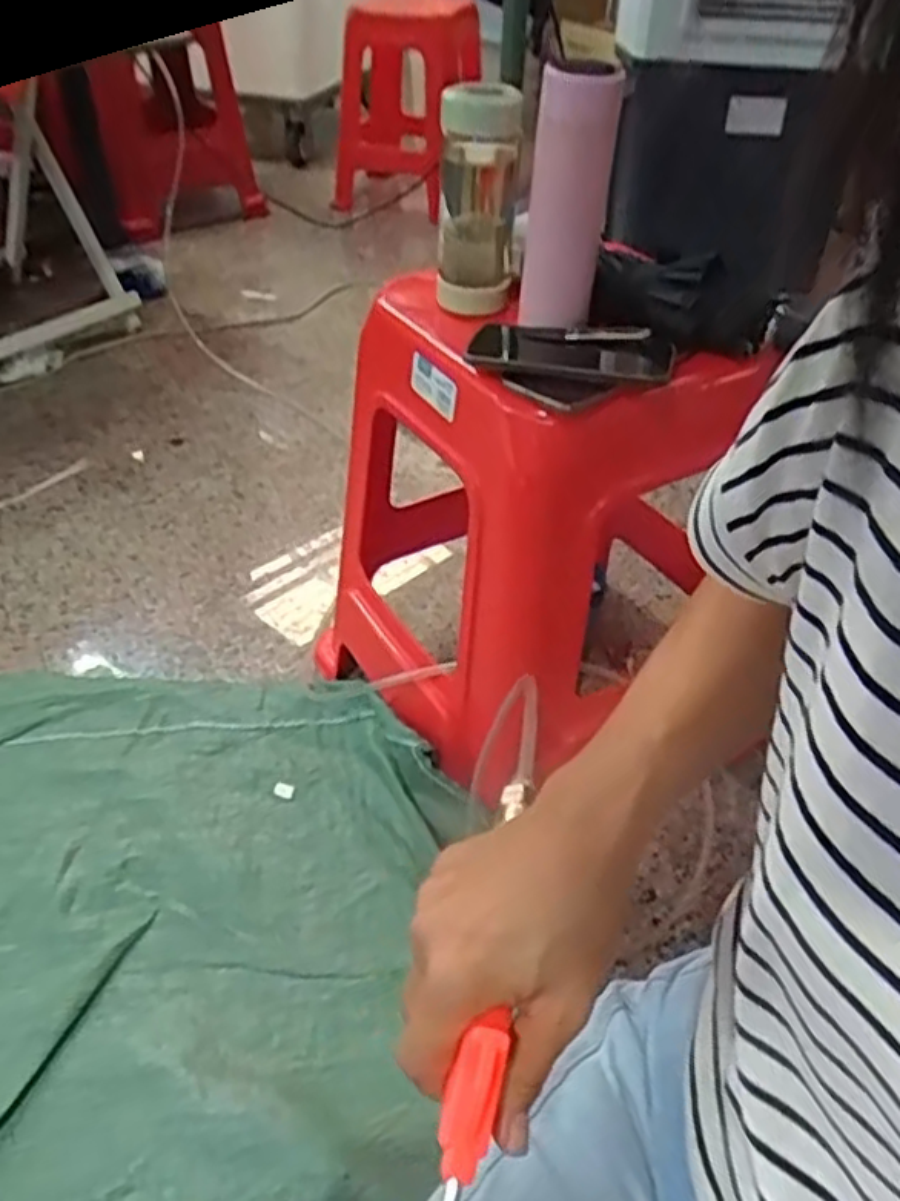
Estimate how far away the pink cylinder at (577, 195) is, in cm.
70.9
